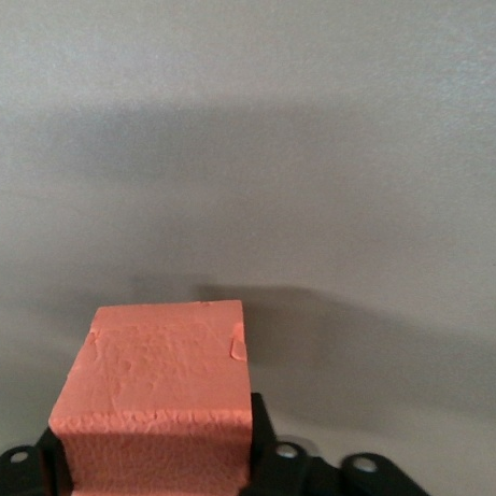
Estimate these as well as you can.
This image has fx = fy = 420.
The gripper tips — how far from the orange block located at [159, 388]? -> 4.1cm
